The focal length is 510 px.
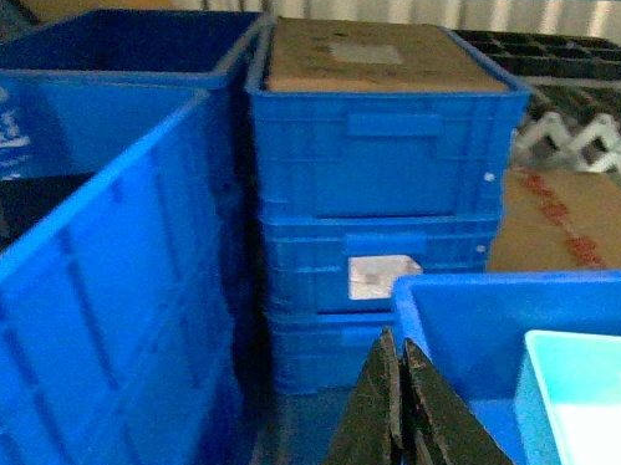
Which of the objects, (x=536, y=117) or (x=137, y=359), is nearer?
(x=137, y=359)

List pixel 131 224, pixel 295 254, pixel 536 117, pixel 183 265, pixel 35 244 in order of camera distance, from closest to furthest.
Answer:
pixel 35 244 < pixel 131 224 < pixel 183 265 < pixel 295 254 < pixel 536 117

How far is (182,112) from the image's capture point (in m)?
0.490

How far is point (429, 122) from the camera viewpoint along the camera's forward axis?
1.836 ft

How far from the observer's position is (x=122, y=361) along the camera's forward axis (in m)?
0.408

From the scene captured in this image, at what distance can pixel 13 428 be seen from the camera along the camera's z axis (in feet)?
0.949

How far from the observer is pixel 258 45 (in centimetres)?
73.0

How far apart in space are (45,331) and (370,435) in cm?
29.2

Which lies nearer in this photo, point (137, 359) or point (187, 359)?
point (137, 359)

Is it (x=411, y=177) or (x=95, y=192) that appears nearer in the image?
(x=95, y=192)

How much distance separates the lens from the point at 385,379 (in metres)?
0.084

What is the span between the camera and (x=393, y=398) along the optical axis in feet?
0.265

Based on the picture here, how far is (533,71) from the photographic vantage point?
3.722 ft

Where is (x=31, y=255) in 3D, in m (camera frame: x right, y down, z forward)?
(-0.154, 0.013, 0.292)

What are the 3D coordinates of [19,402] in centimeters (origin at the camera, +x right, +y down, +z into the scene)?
(-16.3, 9.6, 29.2)

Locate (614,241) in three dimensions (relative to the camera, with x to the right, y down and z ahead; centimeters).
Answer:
(52.5, 1.6, 83.1)

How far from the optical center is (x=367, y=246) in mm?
635

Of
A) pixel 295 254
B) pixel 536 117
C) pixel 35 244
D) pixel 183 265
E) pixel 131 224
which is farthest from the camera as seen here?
pixel 536 117

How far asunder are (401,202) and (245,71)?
0.921 ft

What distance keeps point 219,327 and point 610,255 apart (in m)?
0.635

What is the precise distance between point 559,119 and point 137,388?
0.994 metres

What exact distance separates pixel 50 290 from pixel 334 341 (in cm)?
47.9

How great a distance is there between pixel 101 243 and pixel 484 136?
1.424 feet
